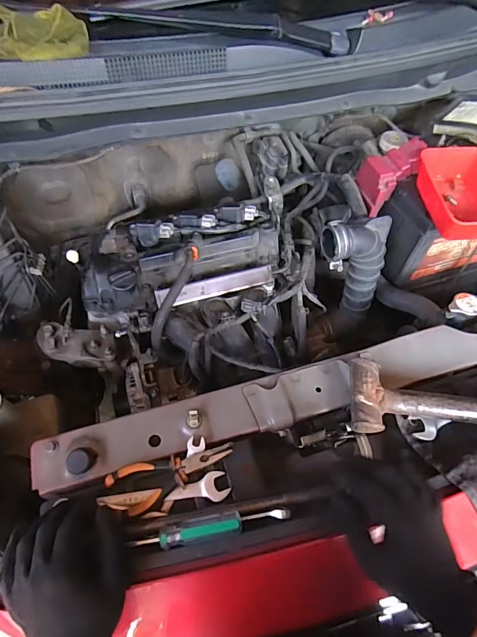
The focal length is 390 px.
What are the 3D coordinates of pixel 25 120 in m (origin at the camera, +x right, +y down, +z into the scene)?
(-0.332, -0.308, 0.605)

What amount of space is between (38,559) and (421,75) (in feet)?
3.262

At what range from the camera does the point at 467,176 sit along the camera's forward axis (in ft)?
2.247

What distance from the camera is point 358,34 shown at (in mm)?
723

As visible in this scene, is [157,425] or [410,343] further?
[410,343]

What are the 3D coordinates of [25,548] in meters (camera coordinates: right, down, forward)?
(-0.211, 0.228, 0.384)

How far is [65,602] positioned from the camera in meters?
0.349

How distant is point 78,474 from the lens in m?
0.470

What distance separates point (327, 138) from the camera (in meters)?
0.952

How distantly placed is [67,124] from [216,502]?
0.609m

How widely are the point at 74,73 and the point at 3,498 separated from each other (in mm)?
628

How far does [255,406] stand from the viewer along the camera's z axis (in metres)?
0.532

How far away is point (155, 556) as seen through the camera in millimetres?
420

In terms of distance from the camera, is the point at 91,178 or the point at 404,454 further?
the point at 91,178

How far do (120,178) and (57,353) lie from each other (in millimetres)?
443

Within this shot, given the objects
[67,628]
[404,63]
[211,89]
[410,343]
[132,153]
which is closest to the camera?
[67,628]

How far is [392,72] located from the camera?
0.745 metres

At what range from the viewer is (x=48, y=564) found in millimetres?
357

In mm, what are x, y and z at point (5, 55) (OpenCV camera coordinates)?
(-358, -402, 593)

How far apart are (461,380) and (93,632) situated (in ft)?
1.779

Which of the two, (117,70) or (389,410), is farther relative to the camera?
(117,70)

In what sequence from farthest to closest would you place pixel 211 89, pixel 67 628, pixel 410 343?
pixel 211 89, pixel 410 343, pixel 67 628

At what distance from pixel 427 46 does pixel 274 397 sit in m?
0.716
